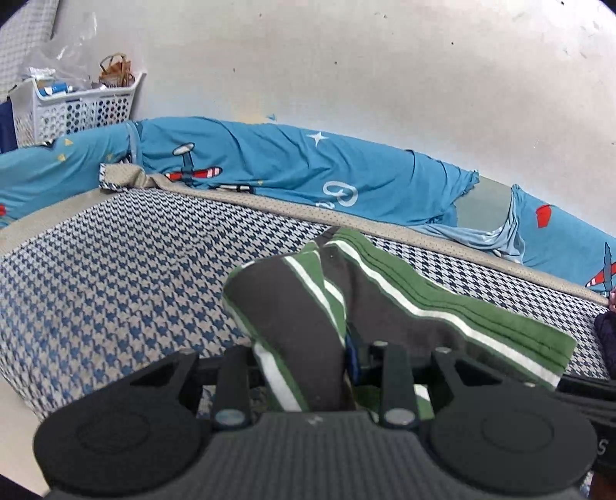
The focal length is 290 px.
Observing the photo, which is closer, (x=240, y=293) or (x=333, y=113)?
(x=240, y=293)

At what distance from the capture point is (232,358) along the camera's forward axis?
0.290 feet

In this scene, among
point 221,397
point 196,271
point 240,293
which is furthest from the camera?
point 196,271

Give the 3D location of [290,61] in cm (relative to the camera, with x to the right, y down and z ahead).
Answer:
(-5.9, -49.8, 56.9)

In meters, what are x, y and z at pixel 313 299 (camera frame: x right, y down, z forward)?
(-0.001, 0.014, 0.118)

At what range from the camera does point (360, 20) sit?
483mm

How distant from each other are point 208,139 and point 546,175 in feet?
2.762

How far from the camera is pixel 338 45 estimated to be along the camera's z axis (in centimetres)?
52.8

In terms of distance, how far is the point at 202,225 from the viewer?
491 millimetres

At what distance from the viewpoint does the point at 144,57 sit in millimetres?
616

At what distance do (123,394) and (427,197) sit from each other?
58.7 cm

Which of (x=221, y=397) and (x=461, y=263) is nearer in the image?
(x=221, y=397)

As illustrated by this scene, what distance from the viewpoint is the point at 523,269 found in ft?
1.658

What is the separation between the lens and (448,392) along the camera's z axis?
6.9 centimetres

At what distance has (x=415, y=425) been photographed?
0.057 meters

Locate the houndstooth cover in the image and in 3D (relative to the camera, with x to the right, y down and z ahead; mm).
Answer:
[116, 261], at (-297, -7, 356)

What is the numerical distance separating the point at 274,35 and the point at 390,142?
0.402 metres

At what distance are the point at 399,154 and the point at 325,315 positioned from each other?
21.07 inches
